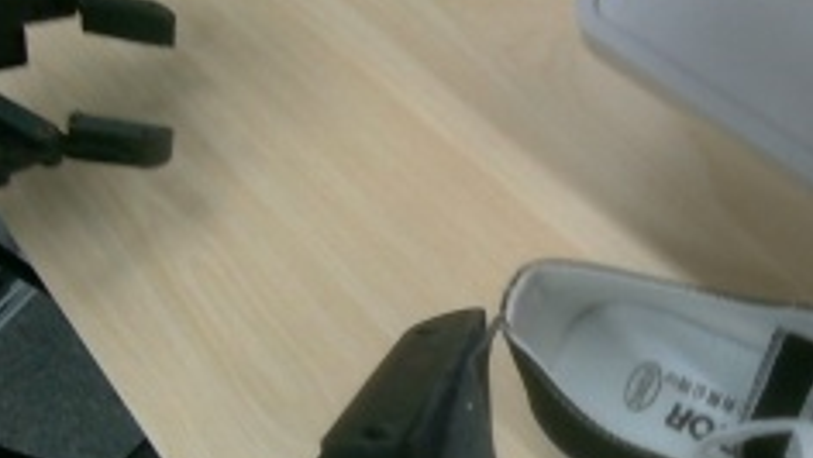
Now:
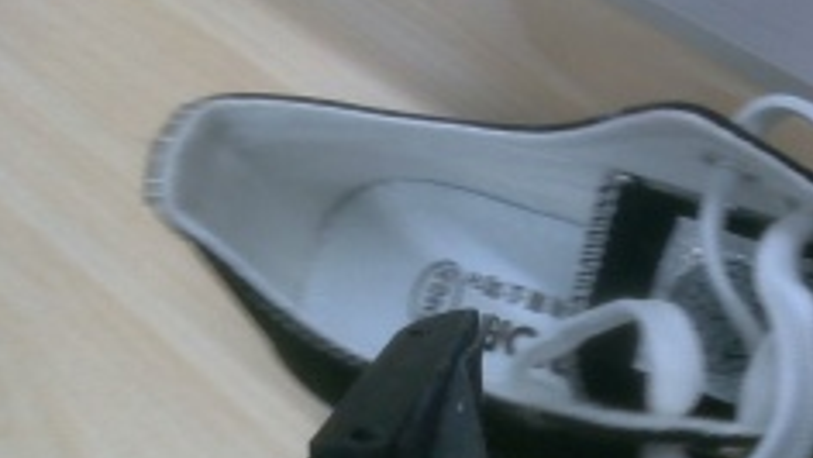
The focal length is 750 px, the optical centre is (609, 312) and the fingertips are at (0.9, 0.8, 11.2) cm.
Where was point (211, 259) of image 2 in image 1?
[521, 361]
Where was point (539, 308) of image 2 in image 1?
[715, 403]
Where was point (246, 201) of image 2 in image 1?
[537, 318]
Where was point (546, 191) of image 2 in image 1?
[732, 325]
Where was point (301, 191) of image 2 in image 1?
[564, 309]
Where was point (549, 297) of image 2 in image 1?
[723, 396]
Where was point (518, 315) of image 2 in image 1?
[700, 406]
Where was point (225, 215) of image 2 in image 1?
[528, 329]
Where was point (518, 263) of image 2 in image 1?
[705, 371]
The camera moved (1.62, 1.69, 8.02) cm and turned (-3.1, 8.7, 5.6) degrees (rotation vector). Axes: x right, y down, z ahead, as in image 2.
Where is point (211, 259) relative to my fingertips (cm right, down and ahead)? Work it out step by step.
In image 1: (521, 361)
Lens distortion: small
With the camera's turn undone = (521, 361) rotated by (3.1, -8.7, -5.6) degrees = (406, 335)
Disparity in x = 406 - 211 = 195 px
Pixels from centre = 406 - 609 = -203 px
Depth = (focal length * move right - pixels from centre * move ahead) / disparity = (750 * 1.62 - (-203) * 8.02) / 195 = (1215 - (-1628.06)) / 195 = 2843.06 / 195 = 14.6 cm
Right of the camera = (x - centre x) * depth / focal length = (211 - 609) * 14.6 / 750 = -7.7 cm
Down from the camera = (y - centre y) * depth / focal length = (259 - 312) * 14.6 / 750 = -1.0 cm
Offset = (right, down, depth) - fingertips = (-7.7, -1.0, 14.6) - (0.9, 0.8, 11.2) = (-8.6, -1.8, 3.4) cm
Between the fingers? no
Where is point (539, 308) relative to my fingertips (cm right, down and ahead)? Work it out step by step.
In image 1: (715, 403)
Lens distortion: small
With the camera's turn undone = (715, 403) rotated by (3.1, -8.7, -5.6) degrees = (607, 356)
Disparity in x = 607 - 539 = 68 px
Pixels from centre = 607 - 609 = -2 px
Depth = (focal length * move right - pixels from centre * move ahead) / disparity = (750 * 1.62 - (-2) * 8.02) / 68 = (1215 - (-16.04)) / 68 = 1231.04 / 68 = 18.1 cm
Right of the camera = (x - centre x) * depth / focal length = (539 - 609) * 18.1 / 750 = -1.7 cm
Down from the camera = (y - centre y) * depth / focal length = (308 - 312) * 18.1 / 750 = -0.1 cm
Offset = (right, down, depth) - fingertips = (-1.7, -0.1, 18.1) - (0.9, 0.8, 11.2) = (-2.6, -0.9, 6.9) cm
Between the fingers? no
